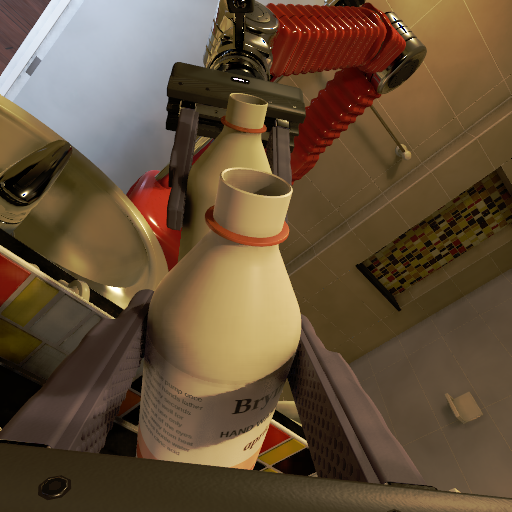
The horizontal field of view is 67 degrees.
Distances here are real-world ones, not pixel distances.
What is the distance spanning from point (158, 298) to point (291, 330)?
0.055 m

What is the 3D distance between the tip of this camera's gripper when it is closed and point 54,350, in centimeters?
15.5

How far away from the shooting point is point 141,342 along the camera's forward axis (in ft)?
0.537

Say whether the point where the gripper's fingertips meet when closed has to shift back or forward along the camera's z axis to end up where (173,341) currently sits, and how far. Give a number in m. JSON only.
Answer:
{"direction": "back", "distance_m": 0.061}

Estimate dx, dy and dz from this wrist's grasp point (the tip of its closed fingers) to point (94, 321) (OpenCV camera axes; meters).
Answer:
(-0.095, 0.010, 0.063)

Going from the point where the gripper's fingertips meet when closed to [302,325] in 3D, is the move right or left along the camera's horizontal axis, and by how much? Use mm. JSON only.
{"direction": "right", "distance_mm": 41}

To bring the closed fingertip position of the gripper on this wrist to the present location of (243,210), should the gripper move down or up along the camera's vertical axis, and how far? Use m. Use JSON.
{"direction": "up", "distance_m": 0.051}

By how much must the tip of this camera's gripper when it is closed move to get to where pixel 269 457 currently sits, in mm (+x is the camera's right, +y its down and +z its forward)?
(32, 160, 167)

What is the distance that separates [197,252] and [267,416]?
0.083 m

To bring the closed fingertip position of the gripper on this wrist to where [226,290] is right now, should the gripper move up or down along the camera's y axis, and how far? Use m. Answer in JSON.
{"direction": "up", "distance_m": 0.023}

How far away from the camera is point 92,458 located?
68 millimetres

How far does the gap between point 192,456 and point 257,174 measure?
12.5 centimetres

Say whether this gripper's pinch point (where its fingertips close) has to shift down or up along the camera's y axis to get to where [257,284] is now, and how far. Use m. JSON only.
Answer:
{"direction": "up", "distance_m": 0.025}

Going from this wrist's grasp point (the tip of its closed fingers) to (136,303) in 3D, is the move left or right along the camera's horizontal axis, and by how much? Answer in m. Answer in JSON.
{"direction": "left", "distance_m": 0.036}

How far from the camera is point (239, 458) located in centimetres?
17.8

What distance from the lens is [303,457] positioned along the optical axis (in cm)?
37.3

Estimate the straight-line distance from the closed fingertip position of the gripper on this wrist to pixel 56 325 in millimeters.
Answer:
138

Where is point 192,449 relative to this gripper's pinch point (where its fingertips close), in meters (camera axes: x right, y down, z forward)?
(-0.009, 0.049, -0.038)

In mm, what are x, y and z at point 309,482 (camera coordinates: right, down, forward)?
(10, 43, 72)

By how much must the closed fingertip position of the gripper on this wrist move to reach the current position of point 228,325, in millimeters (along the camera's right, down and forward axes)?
(9, -10, -65)
